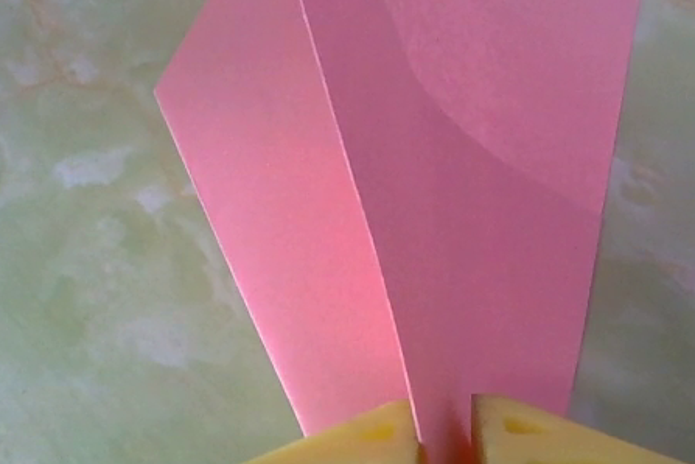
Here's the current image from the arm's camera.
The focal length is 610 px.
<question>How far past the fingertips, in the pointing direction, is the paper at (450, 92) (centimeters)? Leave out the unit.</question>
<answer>6.1</answer>
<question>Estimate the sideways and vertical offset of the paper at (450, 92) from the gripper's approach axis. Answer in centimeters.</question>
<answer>0.1 to the right and 3.5 up</answer>
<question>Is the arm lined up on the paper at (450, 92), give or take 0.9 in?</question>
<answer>no</answer>
